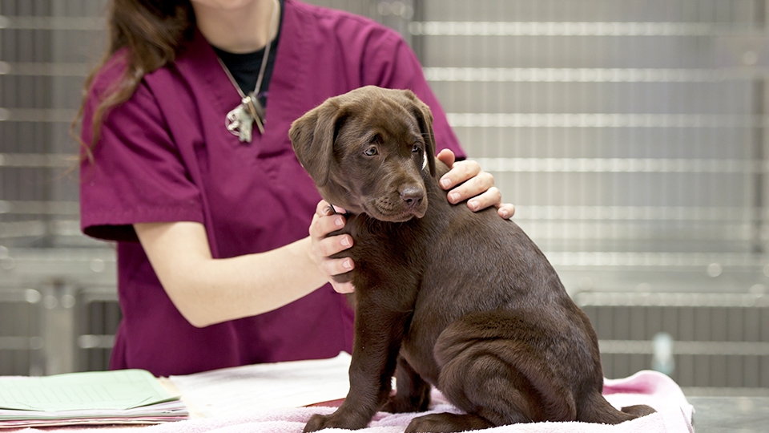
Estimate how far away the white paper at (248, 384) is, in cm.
167.5
